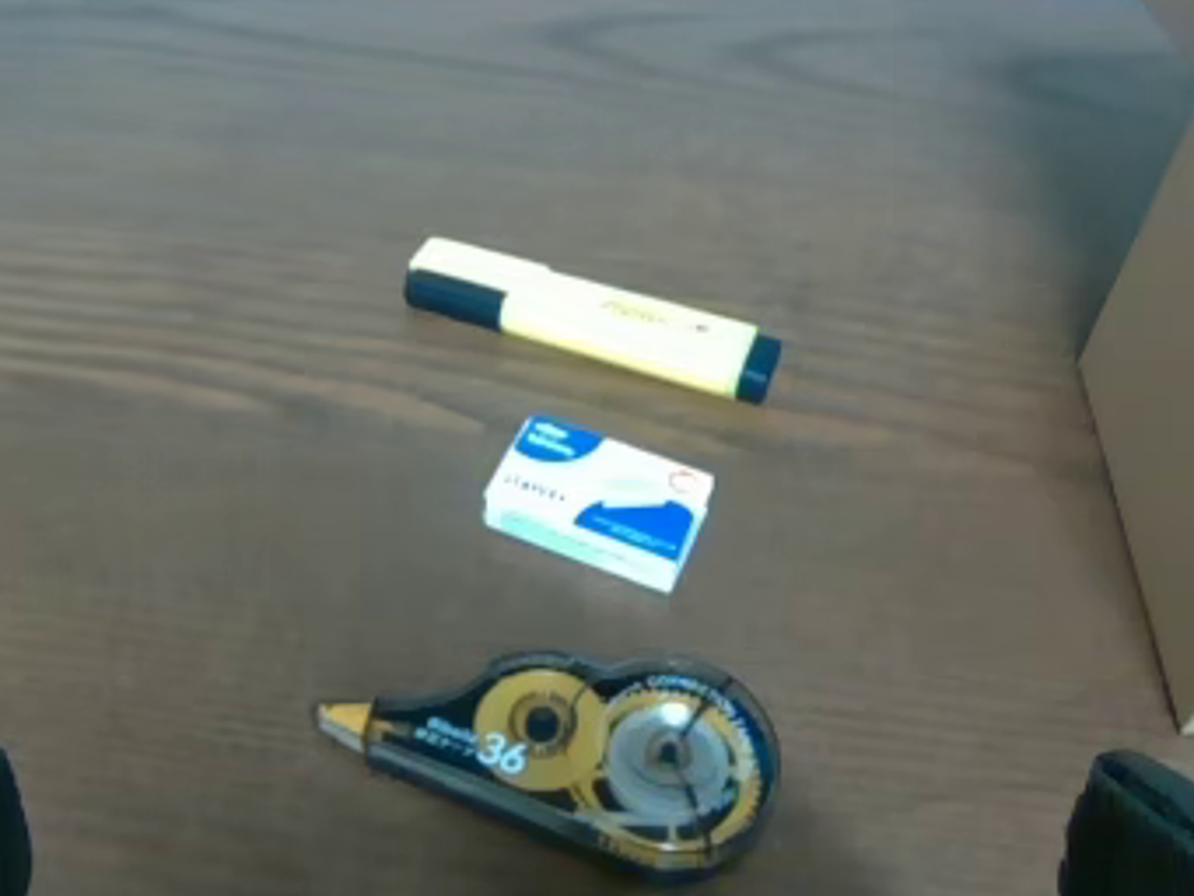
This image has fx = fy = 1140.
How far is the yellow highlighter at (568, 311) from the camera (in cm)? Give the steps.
True size ~ 11.4 cm
Endpoints: (412, 267), (772, 370)
Apparent size = sqrt((772 - 412)**2 + (370 - 267)**2) = 374 px
Depth = focal length * true size / apparent size = 1140 * 11.4 / 374 = 34.7 cm
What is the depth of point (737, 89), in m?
0.479
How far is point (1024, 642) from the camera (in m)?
0.281
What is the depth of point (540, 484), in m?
0.292
